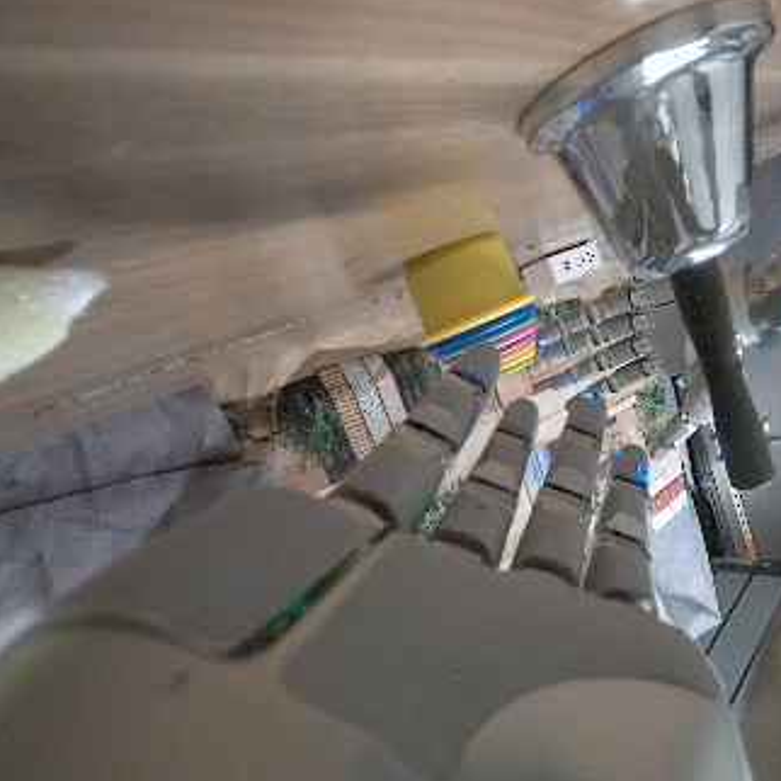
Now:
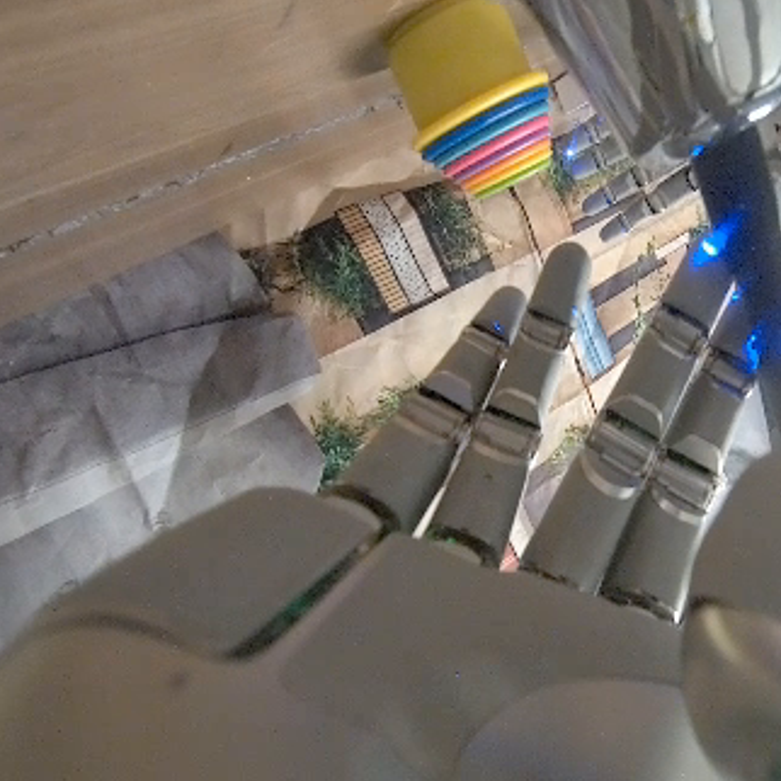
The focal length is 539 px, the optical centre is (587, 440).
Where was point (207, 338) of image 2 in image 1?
[171, 485]
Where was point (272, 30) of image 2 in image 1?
[331, 271]
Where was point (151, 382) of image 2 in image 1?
[105, 528]
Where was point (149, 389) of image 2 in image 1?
[101, 535]
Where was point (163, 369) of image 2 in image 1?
[120, 516]
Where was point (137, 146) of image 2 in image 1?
[187, 340]
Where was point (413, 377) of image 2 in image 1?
hidden
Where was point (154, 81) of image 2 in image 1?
[230, 305]
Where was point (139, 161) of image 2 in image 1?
[181, 348]
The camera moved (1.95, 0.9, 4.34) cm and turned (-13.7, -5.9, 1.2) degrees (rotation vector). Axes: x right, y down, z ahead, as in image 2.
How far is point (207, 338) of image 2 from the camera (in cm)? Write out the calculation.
Same point in image 1: (171, 485)
Lens distortion: small
Corrected for the turn = (171, 485) rotated by (13.7, 5.9, -1.2) degrees = (251, 364)
Parallax in x = 251 - 207 = 44 px
Pixels from centre = 251 - 587 = -336 px
Depth = (focal length * move right - pixels from centre * move ahead) / parallax = (539 * 1.95 - (-336) * 4.34) / 44 = (1051.05 - (-1458.24)) / 44 = 2509.29 / 44 = 57.0 cm
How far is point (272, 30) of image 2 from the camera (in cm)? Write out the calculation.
Same point in image 1: (331, 271)
Lens distortion: small, but non-square pixels can throw off triangulation
Depth by eye ~ 20.3 cm
